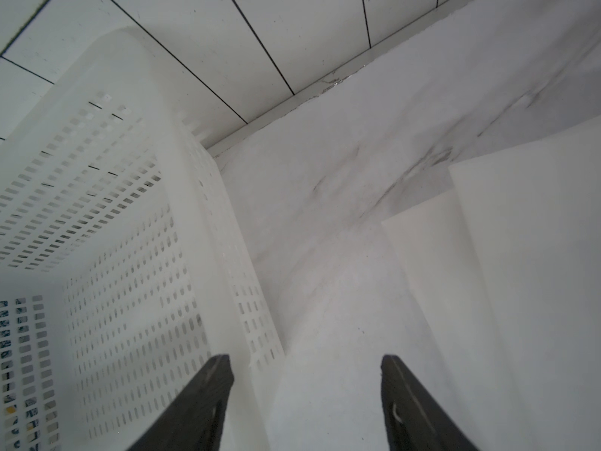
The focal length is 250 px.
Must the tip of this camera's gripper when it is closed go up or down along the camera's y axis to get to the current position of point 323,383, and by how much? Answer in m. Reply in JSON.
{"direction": "down", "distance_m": 0.060}

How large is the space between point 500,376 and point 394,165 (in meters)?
0.142

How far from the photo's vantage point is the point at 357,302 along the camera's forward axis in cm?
18.7

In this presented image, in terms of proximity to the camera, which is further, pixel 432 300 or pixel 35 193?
pixel 35 193

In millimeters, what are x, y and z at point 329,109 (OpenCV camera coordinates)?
(25, -94, 219)

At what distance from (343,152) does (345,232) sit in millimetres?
62

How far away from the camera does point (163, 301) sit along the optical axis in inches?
9.81

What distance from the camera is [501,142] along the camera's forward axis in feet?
0.540

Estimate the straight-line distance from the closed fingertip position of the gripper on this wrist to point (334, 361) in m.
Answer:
0.104

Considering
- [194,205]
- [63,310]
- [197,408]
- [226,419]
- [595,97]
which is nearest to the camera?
[197,408]

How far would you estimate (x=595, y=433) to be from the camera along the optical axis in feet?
0.424

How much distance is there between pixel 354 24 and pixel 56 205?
28.6cm

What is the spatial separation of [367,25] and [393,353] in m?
0.227

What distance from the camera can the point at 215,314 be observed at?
11.4cm

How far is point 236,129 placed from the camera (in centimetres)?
26.3

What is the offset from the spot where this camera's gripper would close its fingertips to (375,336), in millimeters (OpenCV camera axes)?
(51, 23, 83)

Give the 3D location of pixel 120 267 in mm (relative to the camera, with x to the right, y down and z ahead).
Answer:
(-190, 42, 273)

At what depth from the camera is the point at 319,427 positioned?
0.186 metres

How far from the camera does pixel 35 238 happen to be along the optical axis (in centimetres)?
24.4

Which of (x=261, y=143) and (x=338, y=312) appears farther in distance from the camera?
(x=261, y=143)

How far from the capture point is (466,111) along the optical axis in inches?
6.91

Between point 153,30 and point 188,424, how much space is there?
0.663 ft

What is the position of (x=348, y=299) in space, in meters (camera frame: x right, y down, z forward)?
(0.037, 0.052, 0.189)

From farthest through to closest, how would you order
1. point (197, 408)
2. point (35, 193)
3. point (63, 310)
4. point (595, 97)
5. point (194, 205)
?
point (63, 310)
point (35, 193)
point (595, 97)
point (194, 205)
point (197, 408)

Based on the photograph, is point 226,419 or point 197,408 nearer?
point 197,408

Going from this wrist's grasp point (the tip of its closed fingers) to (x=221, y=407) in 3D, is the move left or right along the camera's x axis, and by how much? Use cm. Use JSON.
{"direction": "left", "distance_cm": 3.0}

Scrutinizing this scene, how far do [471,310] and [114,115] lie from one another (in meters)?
0.276
